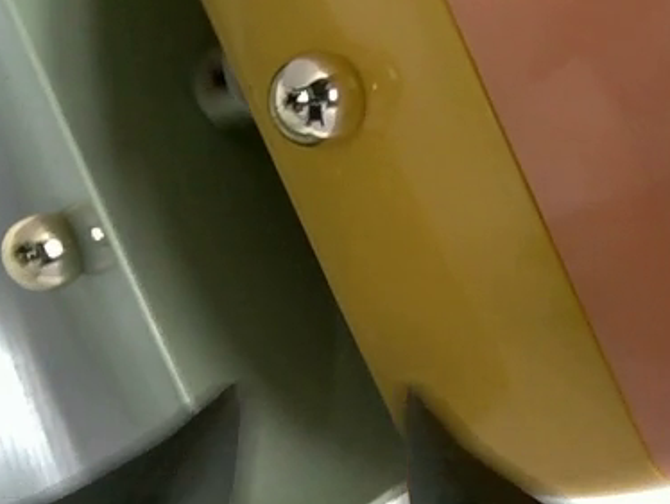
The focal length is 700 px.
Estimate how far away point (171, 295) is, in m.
0.181
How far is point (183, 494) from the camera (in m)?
0.092
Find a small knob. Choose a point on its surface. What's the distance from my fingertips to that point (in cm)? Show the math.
Where the fingertips would meet: pixel (320, 401), depth: about 14.9 cm
Small knob: pixel (316, 92), depth: about 15.5 cm
Ahead = object depth - fingertip depth = 15.5 - 14.9 = 0.6 cm
Right of the fingertips: about -0.1 cm
Down from the fingertips: about -6.8 cm
Straight-line distance = sqrt(ahead^2 + right^2 + down^2) = sqrt(0.6^2 + (-0.1)^2 + (-6.8)^2) = 6.8 cm
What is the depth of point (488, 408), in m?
0.170
